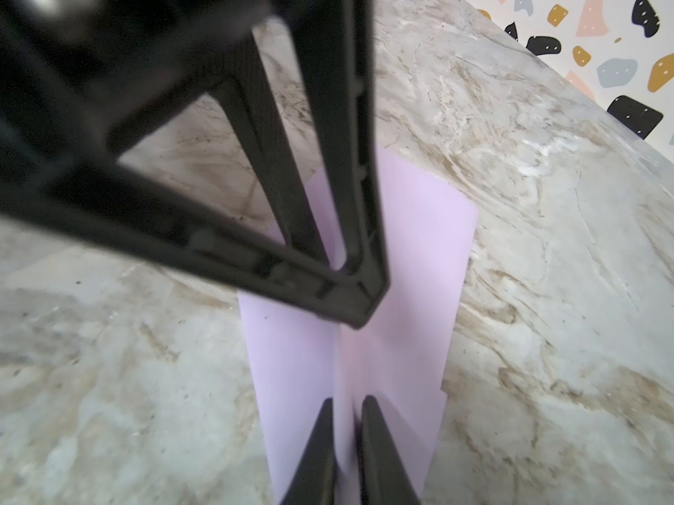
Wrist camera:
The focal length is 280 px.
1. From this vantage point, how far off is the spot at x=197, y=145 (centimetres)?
That's 15.5 cm.
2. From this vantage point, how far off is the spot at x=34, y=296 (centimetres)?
That's 10.4 cm.
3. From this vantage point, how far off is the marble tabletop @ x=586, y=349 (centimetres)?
That's 14.6 cm.
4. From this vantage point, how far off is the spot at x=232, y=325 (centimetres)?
That's 11.3 cm.
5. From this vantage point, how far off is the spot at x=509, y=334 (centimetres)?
That's 13.9 cm.
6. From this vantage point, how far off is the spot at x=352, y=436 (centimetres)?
That's 9.1 cm.
